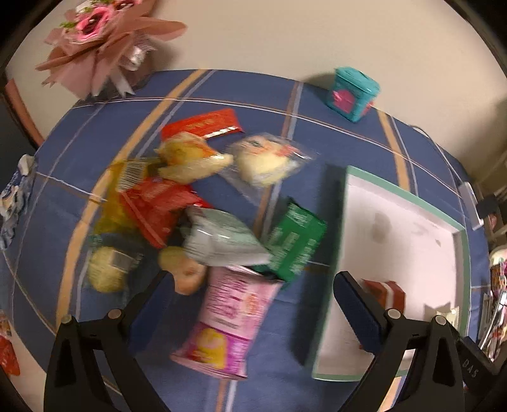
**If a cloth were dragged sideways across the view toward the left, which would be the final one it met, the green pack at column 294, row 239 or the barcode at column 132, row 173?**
the barcode

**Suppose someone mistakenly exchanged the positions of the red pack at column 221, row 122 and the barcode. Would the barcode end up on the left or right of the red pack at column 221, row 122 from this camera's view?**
right

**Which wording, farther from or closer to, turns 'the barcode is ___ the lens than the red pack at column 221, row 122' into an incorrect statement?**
farther from

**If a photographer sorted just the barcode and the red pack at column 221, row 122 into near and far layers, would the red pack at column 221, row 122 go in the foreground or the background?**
the background

